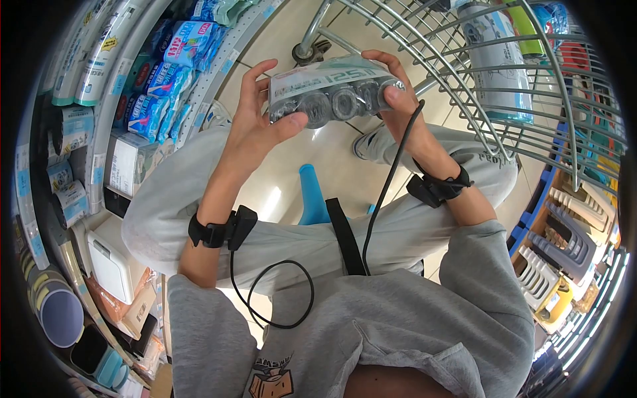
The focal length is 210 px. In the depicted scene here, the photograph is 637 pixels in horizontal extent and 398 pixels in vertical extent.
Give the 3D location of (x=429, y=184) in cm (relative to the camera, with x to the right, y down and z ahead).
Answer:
(17.5, -2.8, 30.6)

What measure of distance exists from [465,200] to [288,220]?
0.646 meters

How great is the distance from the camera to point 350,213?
826 millimetres

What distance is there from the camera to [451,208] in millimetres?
309

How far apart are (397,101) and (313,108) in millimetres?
82

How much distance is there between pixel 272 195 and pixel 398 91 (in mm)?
652

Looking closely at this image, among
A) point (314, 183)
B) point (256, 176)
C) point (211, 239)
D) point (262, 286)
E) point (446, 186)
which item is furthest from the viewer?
point (256, 176)

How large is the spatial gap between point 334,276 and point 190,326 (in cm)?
27.5

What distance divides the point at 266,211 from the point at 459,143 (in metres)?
0.685

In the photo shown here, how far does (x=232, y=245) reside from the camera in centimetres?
29.3

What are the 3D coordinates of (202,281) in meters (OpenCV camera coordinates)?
(-0.176, 0.117, 0.244)

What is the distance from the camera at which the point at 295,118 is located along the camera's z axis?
170 mm

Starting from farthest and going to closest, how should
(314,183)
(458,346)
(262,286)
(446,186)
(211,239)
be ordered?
1. (314,183)
2. (262,286)
3. (446,186)
4. (211,239)
5. (458,346)

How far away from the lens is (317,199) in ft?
1.928

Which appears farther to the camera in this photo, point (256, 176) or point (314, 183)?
point (256, 176)

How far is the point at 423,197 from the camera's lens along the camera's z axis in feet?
1.059

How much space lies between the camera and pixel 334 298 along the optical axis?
270mm

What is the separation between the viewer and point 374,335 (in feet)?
0.631

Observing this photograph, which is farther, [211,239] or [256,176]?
[256,176]

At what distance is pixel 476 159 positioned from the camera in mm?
309

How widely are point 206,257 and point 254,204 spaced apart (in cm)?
53.9

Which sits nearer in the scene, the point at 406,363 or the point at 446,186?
the point at 406,363

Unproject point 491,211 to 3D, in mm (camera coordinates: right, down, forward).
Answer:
(296, 17, 271)
